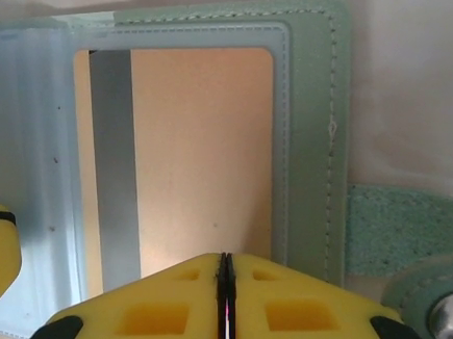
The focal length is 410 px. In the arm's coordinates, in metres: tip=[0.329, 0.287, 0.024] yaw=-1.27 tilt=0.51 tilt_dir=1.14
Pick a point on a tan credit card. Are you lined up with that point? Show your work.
Tan credit card: at (199, 151)
Going straight down, the gripper lands at: (241, 256)
Error right in the image ≈ -0.011 m
Error up in the image ≈ 0.025 m
Image right, in the arm's axes = (cos(yaw), sin(yaw)) = (cos(-1.27), sin(-1.27)) = (0.296, -0.955)
Image up, in the arm's axes = (-sin(yaw), cos(yaw)) = (0.955, 0.296)
Move = error right * image right + error up * image up = -0.011 * (0.296, -0.955) + 0.025 * (0.955, 0.296) = (0.021, 0.018) m
Target = tip + move = (0.329, 0.287) + (0.021, 0.018) = (0.350, 0.305) m
Distance to move = sqrt(0.021^2 + 0.018^2) = 0.028 m
Lined up (within 0.02 m)? 0.028 >= 0.02, so no
